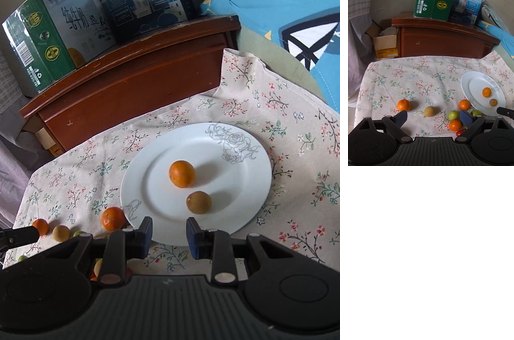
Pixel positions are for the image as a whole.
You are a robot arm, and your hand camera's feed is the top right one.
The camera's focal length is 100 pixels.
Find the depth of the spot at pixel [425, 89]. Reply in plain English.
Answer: Its depth is about 286mm.
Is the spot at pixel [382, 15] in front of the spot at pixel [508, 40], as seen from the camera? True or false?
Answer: False.
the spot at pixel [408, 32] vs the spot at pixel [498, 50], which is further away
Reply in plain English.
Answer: Probably the spot at pixel [498, 50].
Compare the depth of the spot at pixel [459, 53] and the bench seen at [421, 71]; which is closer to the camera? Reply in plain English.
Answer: I'd say the bench seen at [421, 71].
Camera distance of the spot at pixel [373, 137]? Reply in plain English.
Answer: 53mm, roughly.
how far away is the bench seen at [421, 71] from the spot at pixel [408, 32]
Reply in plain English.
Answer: Straight line: 149mm.
